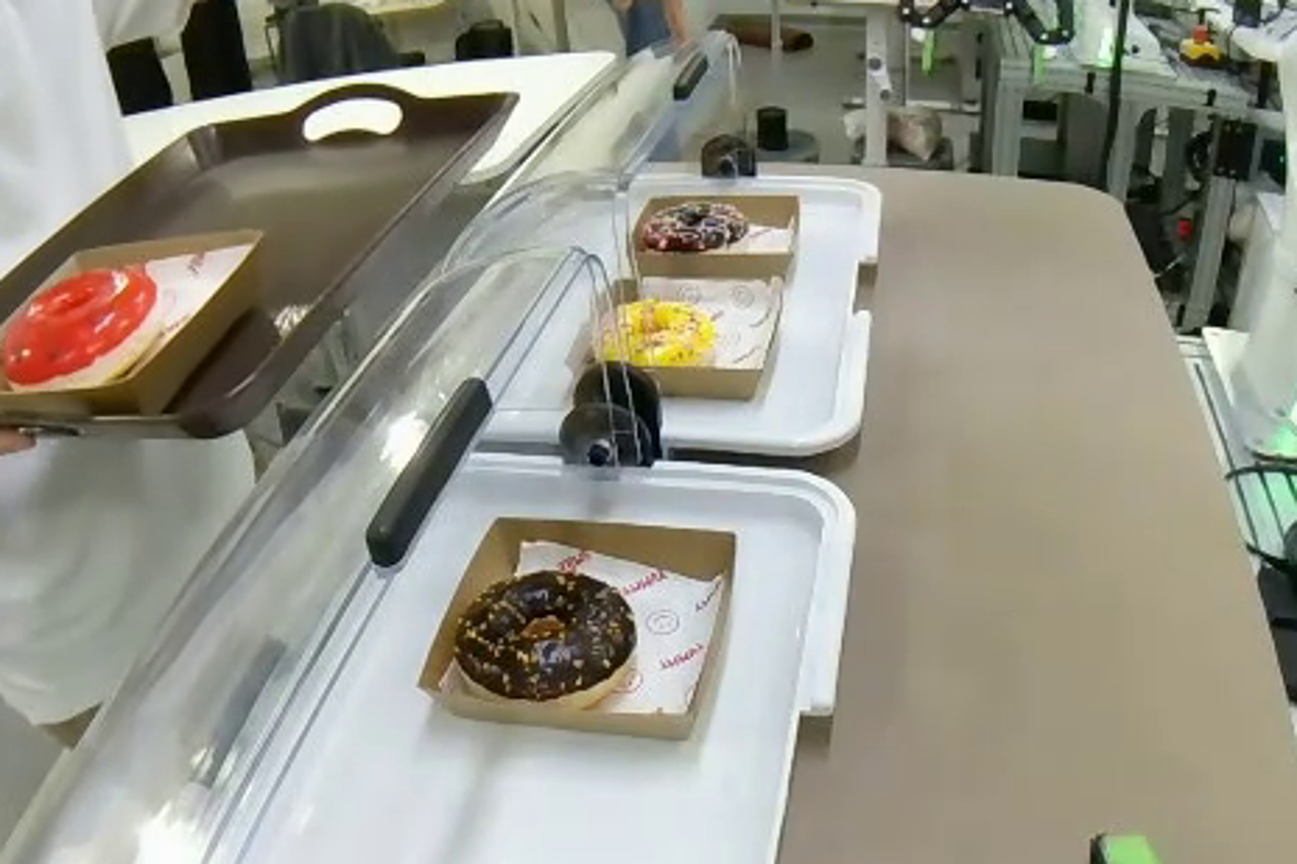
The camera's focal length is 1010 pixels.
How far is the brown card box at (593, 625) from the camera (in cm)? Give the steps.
Real size ≈ 15.0 cm
Edge pixels: (446, 612), (724, 638)
Size in pixels = √((724 - 446)² + (638 - 612)²) = 279 px
Distance = focal length × real size / size in pixels = 1010 × 15.0 / 279 = 54.3 cm
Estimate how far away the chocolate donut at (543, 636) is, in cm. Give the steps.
Real size ≈ 9.0 cm
Edge pixels: (460, 628), (632, 647)
Size in pixels = √((632 - 460)² + (647 - 628)²) = 173 px
Distance = focal length × real size / size in pixels = 1010 × 9.0 / 173 = 52.5 cm
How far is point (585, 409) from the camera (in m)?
0.591
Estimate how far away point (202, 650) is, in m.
0.314
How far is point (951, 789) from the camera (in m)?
0.469
